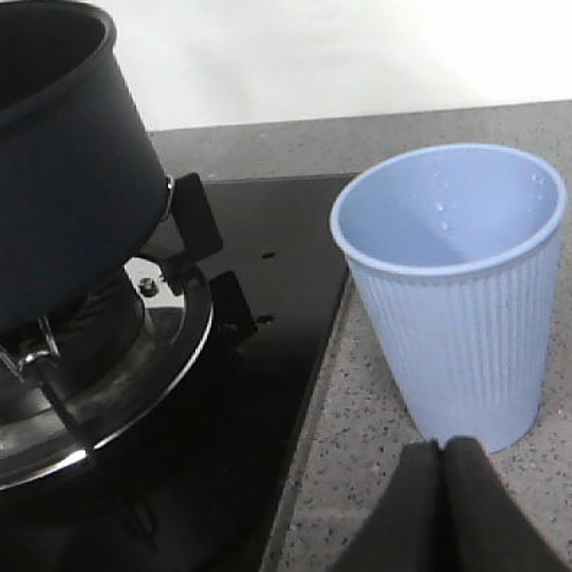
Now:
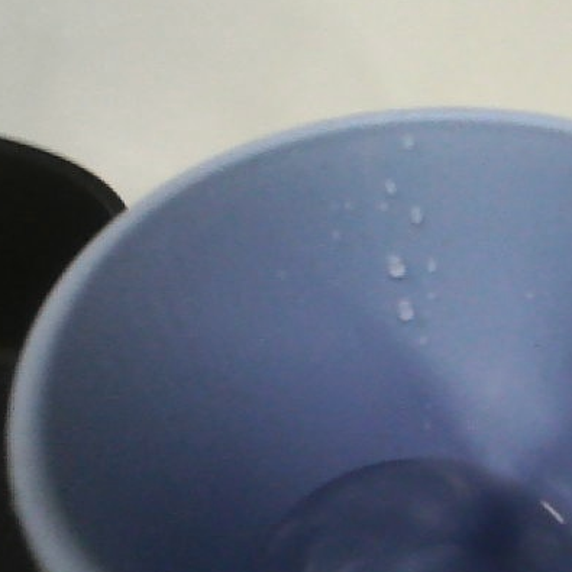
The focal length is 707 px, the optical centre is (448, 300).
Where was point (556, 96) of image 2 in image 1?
out of view
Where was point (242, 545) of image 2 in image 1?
on the gripper
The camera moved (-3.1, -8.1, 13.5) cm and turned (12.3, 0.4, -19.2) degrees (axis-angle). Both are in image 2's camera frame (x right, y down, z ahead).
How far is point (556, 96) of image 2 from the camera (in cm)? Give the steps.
In image 1: out of view, so can't triangulate
Estimated depth ≈ 38.4 cm
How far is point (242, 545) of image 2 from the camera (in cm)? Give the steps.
In image 1: it moves with the camera, so can't triangulate
Estimated depth ≈ 8.3 cm
